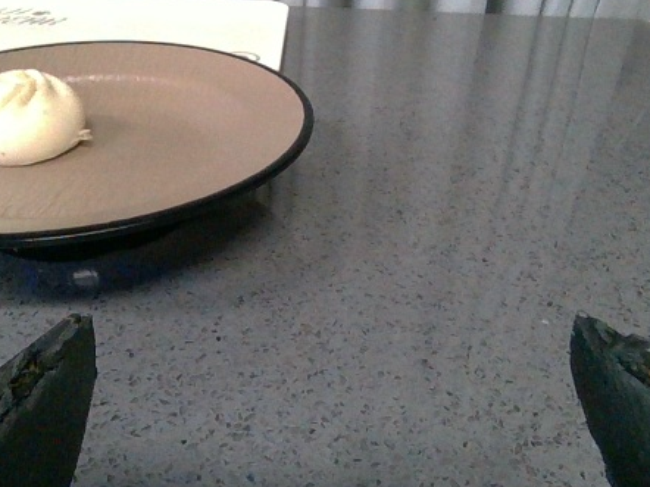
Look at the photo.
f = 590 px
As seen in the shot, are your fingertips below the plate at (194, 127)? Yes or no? yes
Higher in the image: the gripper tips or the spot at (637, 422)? the gripper tips
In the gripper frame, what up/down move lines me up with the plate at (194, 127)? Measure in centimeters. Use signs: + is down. 5.6
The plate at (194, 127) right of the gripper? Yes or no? no
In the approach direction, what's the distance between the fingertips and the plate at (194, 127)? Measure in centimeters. 22.2
